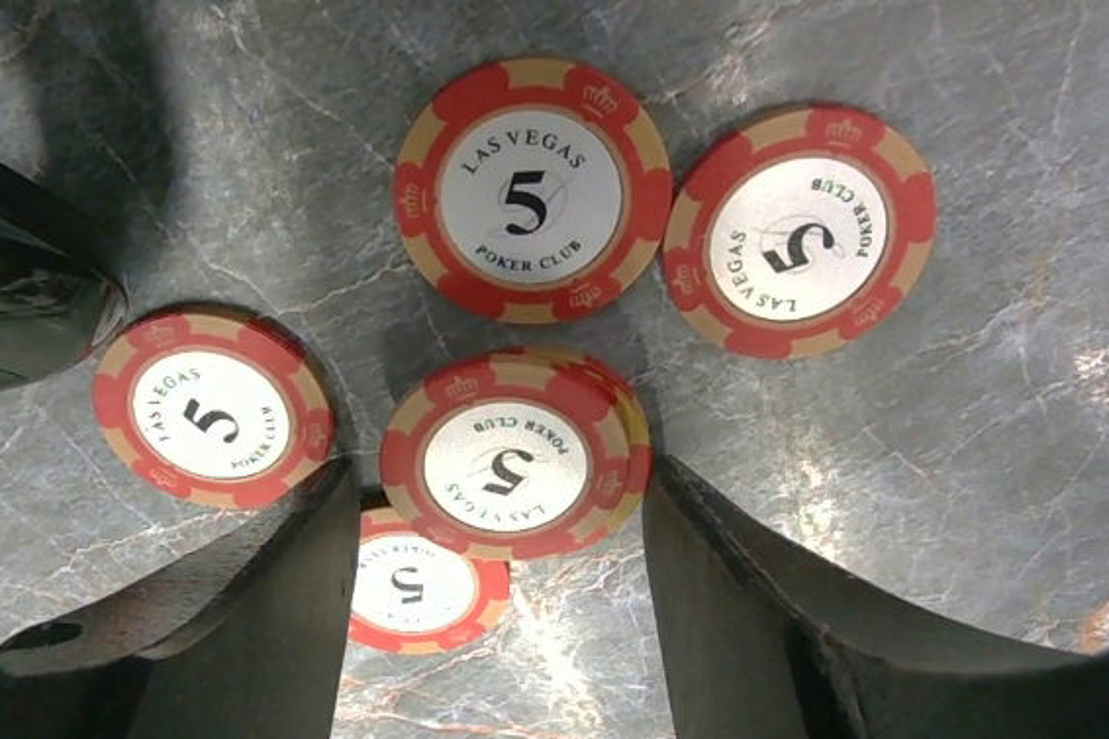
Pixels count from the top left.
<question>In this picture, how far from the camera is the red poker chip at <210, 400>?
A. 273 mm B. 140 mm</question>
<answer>B</answer>
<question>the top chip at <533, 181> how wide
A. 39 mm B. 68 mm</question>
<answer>A</answer>
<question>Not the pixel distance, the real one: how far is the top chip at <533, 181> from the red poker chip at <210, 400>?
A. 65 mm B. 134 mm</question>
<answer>A</answer>
